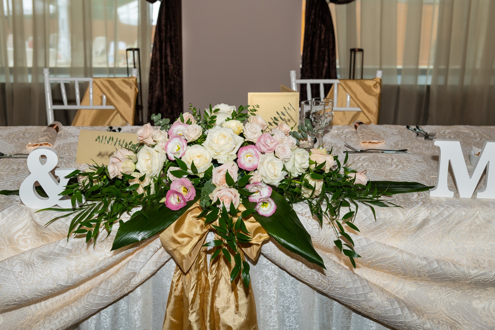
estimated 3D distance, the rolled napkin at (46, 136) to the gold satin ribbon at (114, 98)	0.6 meters
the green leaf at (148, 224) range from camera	1.2 meters
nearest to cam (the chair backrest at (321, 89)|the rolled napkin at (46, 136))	The rolled napkin
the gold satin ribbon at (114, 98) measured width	0.3 meters
